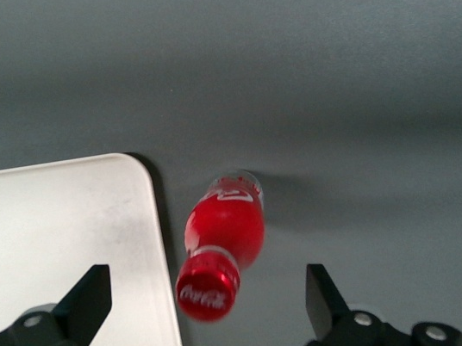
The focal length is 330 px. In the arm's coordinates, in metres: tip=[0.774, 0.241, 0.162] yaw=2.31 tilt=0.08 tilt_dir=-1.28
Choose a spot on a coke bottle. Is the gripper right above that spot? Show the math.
Coke bottle: at (224, 229)
Going straight down, the gripper lands at: (204, 271)
Offset right in the image ≈ 0.008 m
Offset up in the image ≈ 0.012 m
Image right, in the arm's axes = (cos(yaw), sin(yaw)) = (cos(2.31), sin(2.31)) = (-0.674, 0.739)
Image up, in the arm's axes = (-sin(yaw), cos(yaw)) = (-0.739, -0.674)
Move = offset right * image right + offset up * image up = 0.008 * (-0.674, 0.739) + 0.012 * (-0.739, -0.674) = (-0.014, -0.002) m
Target = tip + move = (0.774, 0.241) + (-0.014, -0.002) = (0.760, 0.239) m
Distance to move = sqrt((-0.014)^2 + (-0.002)^2) = 0.014 m
Lined up (within 0.02 m)? 0.014 < 0.02, so yes
